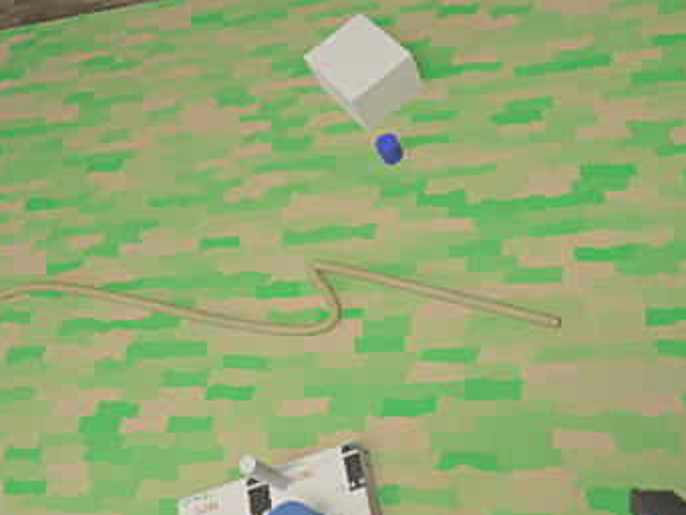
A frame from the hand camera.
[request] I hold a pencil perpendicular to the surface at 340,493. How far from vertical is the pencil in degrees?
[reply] 0°
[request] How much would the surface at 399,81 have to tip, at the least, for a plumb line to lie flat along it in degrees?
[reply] 1°
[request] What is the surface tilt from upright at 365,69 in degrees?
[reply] 90°
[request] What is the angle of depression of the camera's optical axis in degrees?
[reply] 54°
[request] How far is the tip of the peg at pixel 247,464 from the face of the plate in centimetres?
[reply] 3.8 centimeters
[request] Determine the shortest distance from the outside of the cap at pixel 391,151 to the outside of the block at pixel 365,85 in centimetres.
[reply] 2.1 centimeters
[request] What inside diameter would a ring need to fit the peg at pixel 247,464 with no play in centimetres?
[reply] 0.8 centimeters
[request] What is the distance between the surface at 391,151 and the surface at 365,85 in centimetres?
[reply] 4.7 centimeters
